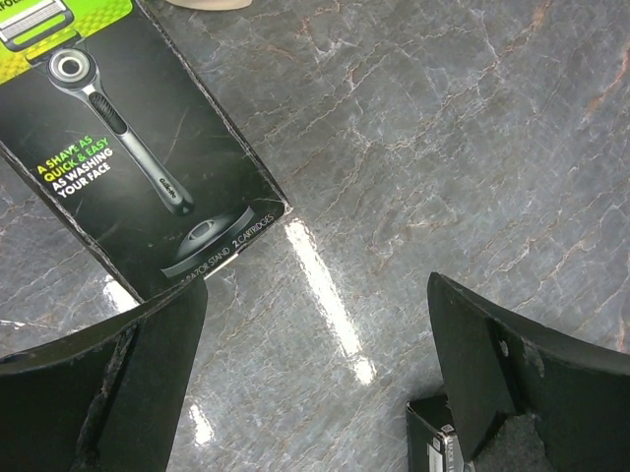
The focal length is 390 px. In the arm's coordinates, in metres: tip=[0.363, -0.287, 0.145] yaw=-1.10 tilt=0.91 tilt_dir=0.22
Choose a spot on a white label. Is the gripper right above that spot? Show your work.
White label: at (434, 457)
Spot straight below the gripper: (262, 261)
Error right in the picture ≈ 0.120 m
Error up in the picture ≈ -0.145 m
Picture right, in the arm's axes = (cos(yaw), sin(yaw)) = (cos(-1.10), sin(-1.10)) = (0.454, -0.891)
Picture up, in the arm's axes = (-sin(yaw), cos(yaw)) = (0.891, 0.454)
Move = error right × picture right + error up × picture up = 0.120 × (0.454, -0.891) + (-0.145) × (0.891, 0.454) = (-0.075, -0.173) m
Goal = tip + move = (0.363, -0.287) + (-0.075, -0.173) = (0.288, -0.460) m
Distance to move = √((-0.075)² + (-0.173)²) = 0.189 m
Lined up (within 0.02 m)? 0.189 ≥ 0.02, so no
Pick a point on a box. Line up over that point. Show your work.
Box: at (112, 128)
Spot straight below the gripper: (262, 261)
Error right in the picture ≈ -0.085 m
Error up in the picture ≈ 0.075 m
Picture right, in the arm's axes = (cos(yaw), sin(yaw)) = (cos(-1.10), sin(-1.10)) = (0.454, -0.891)
Picture up, in the arm's axes = (-sin(yaw), cos(yaw)) = (0.891, 0.454)
Move = error right × picture right + error up × picture up = -0.085 × (0.454, -0.891) + 0.075 × (0.891, 0.454) = (0.028, 0.110) m
Goal = tip + move = (0.363, -0.287) + (0.028, 0.110) = (0.391, -0.177) m
Distance to move = √(0.028² + 0.110²) = 0.114 m
Lined up to begin with (within 0.02 m)? 0.114 ≥ 0.02, so no
